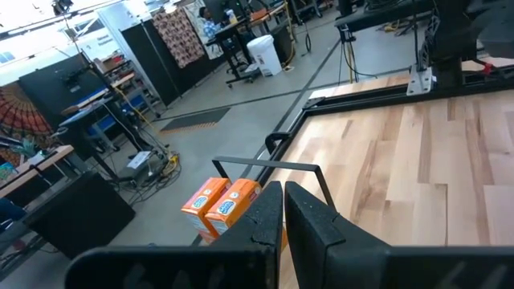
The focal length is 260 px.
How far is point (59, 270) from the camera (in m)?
2.23
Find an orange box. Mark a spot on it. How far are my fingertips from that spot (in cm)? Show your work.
Where the fingertips would meet: pixel (283, 192), depth ≈ 11.0 cm
Orange box: pixel (230, 205), depth ≈ 33.2 cm
Ahead = object depth − fingertip depth = 33.2 − 11.0 = 22.2 cm
Right of the fingertips ≈ -4.6 cm
Down from the fingertips ≈ 5.6 cm
Distance = √(ahead² + right² + down²) = √(22.2² + (-4.6)² + 5.6²) = 23.4 cm
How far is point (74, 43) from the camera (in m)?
4.70
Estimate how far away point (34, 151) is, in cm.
236.7
